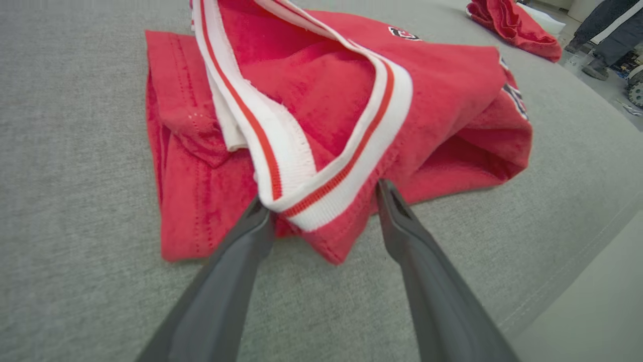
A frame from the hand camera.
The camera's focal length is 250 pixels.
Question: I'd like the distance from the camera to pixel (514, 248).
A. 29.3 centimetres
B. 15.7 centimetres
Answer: B

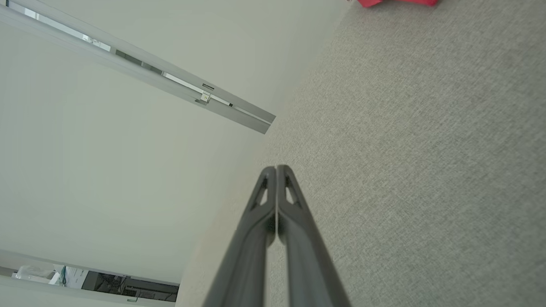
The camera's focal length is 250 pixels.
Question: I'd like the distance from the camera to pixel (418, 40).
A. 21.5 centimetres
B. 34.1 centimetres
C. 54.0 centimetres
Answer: A

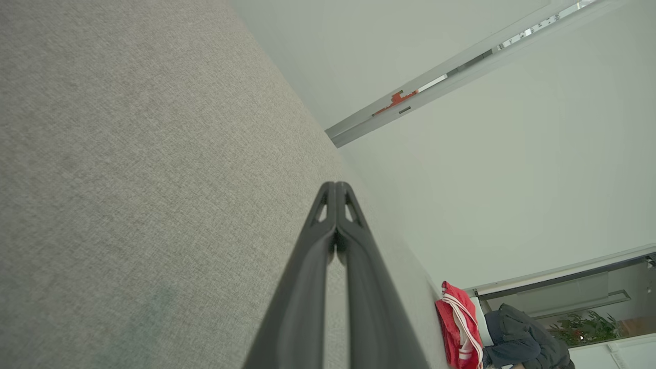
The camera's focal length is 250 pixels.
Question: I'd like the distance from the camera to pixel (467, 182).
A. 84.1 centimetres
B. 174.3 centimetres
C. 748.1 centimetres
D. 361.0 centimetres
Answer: A

